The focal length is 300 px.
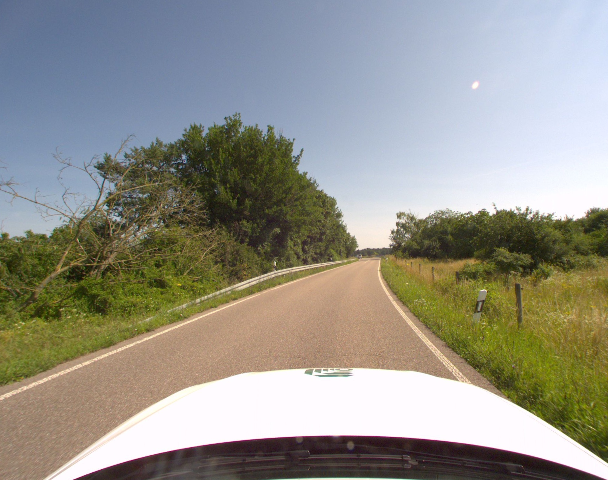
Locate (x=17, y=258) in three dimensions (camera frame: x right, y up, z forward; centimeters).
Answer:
(-933, -61, 1037)

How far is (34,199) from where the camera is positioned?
8497 mm

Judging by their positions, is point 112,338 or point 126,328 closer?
point 112,338

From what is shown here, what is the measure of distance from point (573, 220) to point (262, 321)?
6231cm

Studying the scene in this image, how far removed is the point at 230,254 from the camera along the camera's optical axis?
63.8 ft

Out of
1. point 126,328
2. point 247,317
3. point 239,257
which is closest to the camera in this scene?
point 126,328

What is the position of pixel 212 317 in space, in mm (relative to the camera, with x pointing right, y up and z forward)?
(-2344, -1962, 7701)

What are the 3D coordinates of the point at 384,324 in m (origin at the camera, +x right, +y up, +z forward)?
(1.81, -1.86, 6.43)

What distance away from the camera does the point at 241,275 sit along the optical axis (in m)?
18.9

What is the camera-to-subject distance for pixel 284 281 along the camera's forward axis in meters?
17.3

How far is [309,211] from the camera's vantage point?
23.6m

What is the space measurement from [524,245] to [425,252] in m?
45.7

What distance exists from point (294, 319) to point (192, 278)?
7379mm

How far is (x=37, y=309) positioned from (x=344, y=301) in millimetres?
8803

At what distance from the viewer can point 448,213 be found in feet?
239

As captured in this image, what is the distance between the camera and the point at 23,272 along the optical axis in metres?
11.3

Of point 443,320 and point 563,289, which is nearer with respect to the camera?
point 443,320

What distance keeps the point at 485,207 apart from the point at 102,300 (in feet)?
195

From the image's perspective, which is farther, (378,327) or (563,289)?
(563,289)

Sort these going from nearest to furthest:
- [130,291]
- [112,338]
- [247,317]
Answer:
[112,338] < [247,317] < [130,291]

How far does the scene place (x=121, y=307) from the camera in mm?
8877

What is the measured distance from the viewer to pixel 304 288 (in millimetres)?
13824

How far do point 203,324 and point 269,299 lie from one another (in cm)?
375
